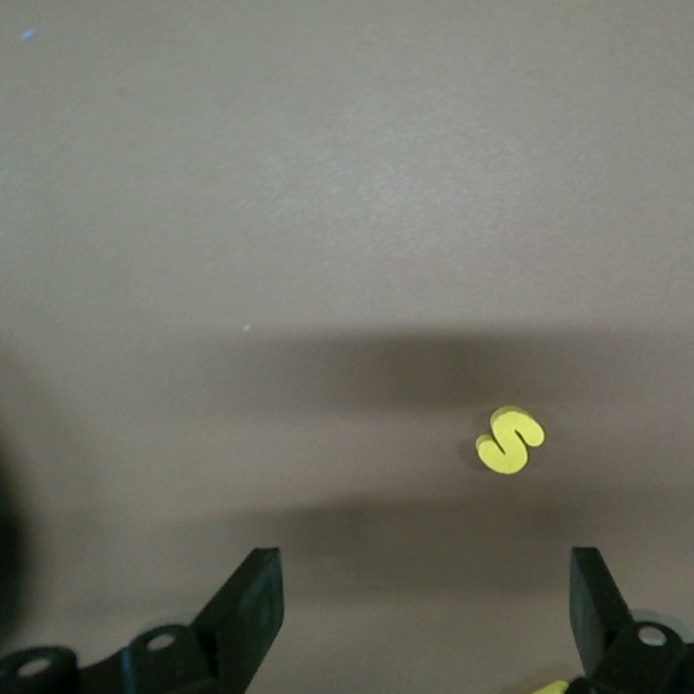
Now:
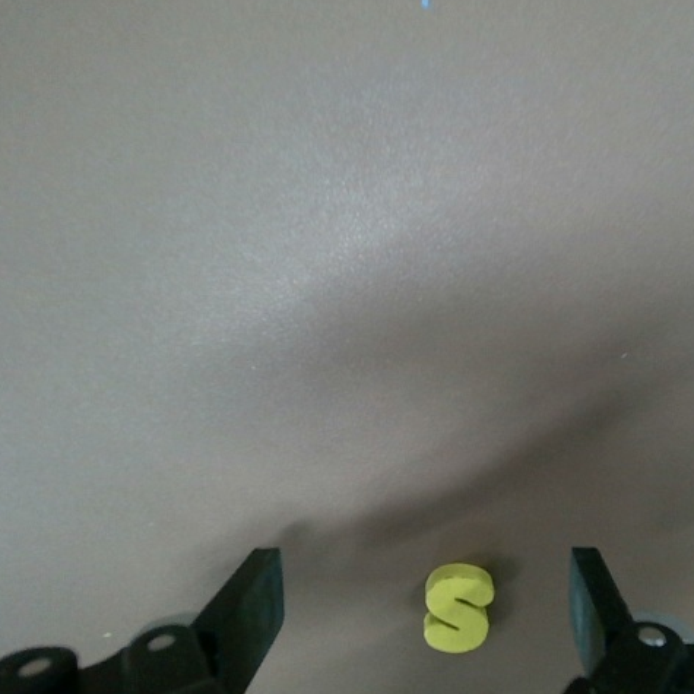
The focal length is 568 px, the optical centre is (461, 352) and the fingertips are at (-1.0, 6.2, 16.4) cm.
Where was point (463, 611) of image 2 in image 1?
[515, 442]
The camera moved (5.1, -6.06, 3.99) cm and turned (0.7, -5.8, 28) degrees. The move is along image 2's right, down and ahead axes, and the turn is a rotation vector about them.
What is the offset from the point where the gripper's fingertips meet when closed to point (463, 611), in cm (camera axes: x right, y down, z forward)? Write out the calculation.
In image 1: (515, 442)
Lens distortion: small
With the camera's turn undone = (515, 442) rotated by (-0.7, 5.8, -28) degrees = (610, 400)
Shift in y = 400 - 611 = -211 px
Pixels from centre = 400 - 352 = 48 px
Depth = (focal length * move down - pixels from centre * move ahead) / shift = (568 * (-6.06) - 48 * 3.99) / (-211) = (-3442.08 - 191.52) / (-211) = -3633.6 / (-211) = 17.2 cm
Right of the camera = (x - centre x) * depth / focal length = (463 - 461) * 17.2 / 568 = 0.1 cm
Down from the camera = (y - centre y) * depth / focal length = (611 - 352) * 17.2 / 568 = 7.8 cm
Offset = (right, down, depth) - fingertips = (0.1, 7.8, 17.2) - (-1.0, 6.2, 16.4) = (1.1, 1.6, 0.8) cm
Would the fingertips close on that exact spot? maybe
